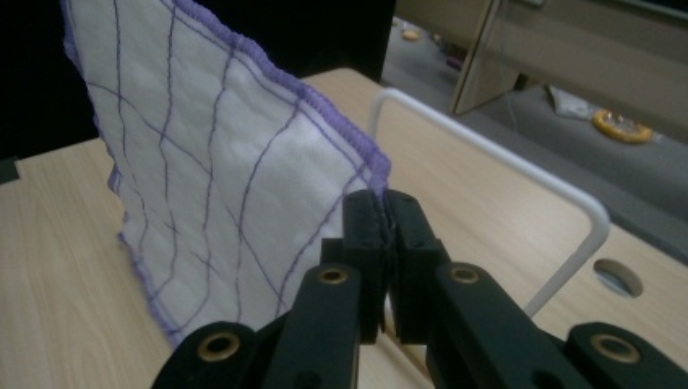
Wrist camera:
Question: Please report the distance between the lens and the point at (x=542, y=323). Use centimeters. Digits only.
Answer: 33.2

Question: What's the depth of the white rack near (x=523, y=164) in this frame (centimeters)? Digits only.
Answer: 18.7

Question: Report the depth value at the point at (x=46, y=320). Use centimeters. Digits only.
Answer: 29.2

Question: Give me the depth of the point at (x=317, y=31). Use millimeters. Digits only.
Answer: 1398

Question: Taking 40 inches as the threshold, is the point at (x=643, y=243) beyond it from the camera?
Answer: No

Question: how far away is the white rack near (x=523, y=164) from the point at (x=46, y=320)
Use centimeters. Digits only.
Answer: 37.9

